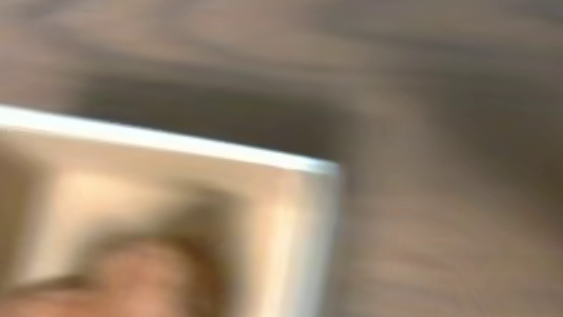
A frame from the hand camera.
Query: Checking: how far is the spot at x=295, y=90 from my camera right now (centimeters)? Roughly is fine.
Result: 38
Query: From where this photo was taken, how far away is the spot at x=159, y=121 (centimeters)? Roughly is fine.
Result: 38
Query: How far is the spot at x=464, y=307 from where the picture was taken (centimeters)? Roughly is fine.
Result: 32
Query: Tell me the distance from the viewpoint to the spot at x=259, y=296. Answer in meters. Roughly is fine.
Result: 0.34
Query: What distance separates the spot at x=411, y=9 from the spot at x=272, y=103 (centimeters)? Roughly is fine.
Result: 11
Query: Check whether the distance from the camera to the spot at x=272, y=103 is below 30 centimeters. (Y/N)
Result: N.
